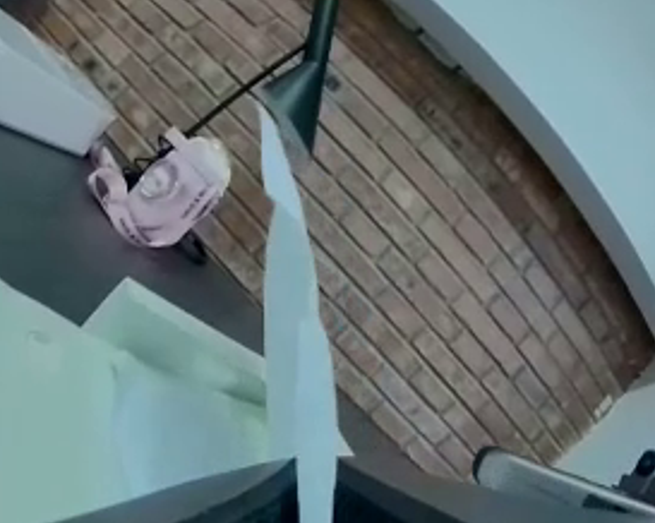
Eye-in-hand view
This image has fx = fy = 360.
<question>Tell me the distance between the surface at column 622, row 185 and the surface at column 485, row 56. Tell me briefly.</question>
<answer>Somewhere around 15.3 inches.</answer>
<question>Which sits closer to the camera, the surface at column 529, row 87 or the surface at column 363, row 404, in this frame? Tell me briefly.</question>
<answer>The surface at column 529, row 87 is closest.</answer>
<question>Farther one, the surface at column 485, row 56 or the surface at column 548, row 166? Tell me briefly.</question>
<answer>The surface at column 548, row 166 is farther.</answer>
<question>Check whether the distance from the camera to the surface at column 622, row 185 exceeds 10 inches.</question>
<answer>Yes</answer>
